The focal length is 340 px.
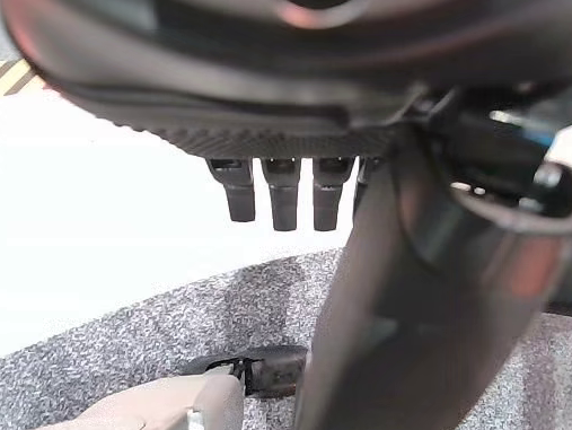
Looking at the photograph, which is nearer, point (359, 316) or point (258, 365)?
point (359, 316)

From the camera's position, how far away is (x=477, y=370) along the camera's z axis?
0.184ft

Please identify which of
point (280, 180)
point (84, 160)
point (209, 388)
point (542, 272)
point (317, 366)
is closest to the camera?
point (542, 272)

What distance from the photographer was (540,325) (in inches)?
22.17

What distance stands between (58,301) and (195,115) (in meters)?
0.538

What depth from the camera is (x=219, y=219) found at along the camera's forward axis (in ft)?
1.809

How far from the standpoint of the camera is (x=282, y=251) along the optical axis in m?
0.542

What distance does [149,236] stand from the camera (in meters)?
0.532

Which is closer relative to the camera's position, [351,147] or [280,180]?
[351,147]

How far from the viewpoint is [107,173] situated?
563mm

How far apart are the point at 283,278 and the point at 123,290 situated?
0.231 meters

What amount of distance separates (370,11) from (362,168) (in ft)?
0.283

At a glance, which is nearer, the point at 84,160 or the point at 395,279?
the point at 395,279

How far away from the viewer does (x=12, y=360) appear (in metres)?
0.460

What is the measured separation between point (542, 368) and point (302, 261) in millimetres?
453

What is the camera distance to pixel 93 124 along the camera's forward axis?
1.945 ft

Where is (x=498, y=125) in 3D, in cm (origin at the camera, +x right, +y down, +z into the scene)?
(3.4, -1.4, 5.3)

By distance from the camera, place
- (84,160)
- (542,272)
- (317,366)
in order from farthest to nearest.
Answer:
(84,160)
(317,366)
(542,272)

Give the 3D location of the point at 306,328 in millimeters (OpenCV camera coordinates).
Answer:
(31, 173, 502)

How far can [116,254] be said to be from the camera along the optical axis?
1.701 feet

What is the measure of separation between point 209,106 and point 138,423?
0.186 m

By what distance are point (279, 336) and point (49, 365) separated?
1.008 feet

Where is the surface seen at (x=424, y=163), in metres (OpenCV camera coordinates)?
(0.022, -0.008, 0.052)
